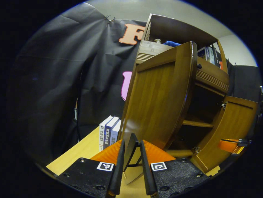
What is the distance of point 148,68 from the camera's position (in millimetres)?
233

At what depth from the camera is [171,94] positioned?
127 millimetres

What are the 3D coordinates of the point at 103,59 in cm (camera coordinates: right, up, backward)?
(-23.7, 37.4, -63.5)

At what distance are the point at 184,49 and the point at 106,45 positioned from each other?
761 millimetres

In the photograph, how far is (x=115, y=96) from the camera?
0.742 meters

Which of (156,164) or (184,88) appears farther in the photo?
(184,88)

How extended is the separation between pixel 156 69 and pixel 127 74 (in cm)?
52.9

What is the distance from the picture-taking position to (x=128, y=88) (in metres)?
0.362

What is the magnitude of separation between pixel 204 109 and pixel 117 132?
60.1 cm

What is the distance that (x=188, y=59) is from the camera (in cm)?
9.3

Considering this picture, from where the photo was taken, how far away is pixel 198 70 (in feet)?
0.951

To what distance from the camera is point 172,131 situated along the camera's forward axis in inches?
4.32

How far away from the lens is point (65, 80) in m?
0.406

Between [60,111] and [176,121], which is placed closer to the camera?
[176,121]

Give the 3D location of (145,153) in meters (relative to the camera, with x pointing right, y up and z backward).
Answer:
(0.017, -0.078, -0.090)

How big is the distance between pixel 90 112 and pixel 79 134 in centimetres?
29.5

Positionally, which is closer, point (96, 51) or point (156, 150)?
point (156, 150)
